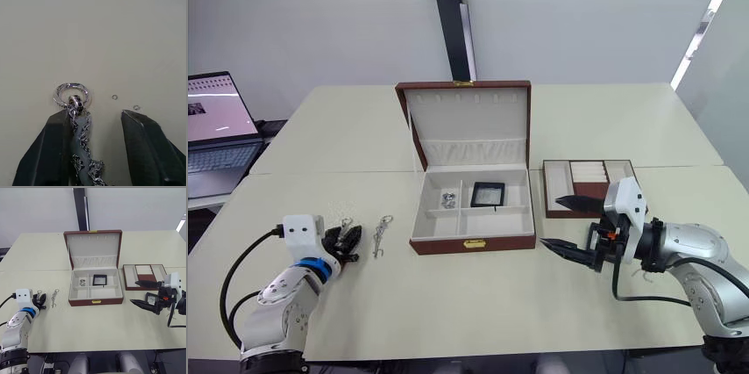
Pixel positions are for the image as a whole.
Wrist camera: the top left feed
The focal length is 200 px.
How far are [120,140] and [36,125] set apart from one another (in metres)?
0.042

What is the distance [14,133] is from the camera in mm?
96

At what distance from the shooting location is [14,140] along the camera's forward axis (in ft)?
0.305

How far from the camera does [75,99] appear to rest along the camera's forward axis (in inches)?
4.22

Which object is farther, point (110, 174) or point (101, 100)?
point (101, 100)

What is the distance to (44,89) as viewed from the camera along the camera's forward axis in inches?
4.49

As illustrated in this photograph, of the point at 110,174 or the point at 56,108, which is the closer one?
the point at 110,174

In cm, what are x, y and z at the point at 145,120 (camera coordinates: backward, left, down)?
(-8.2, -2.0, 1.1)

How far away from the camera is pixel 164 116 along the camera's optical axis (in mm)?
107

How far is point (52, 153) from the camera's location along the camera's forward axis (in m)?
0.064

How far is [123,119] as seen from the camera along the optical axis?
3.94 inches

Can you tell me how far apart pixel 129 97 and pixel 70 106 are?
0.033 metres

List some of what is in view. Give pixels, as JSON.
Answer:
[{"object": "chain", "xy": [86, 146]}]

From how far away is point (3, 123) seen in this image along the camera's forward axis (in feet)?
0.323

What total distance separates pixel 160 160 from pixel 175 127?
44 millimetres

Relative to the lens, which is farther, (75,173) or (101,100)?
(101,100)

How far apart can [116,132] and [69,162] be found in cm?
2.8

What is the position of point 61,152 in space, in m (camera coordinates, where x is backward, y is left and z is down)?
(-0.064, 0.010, 0.019)
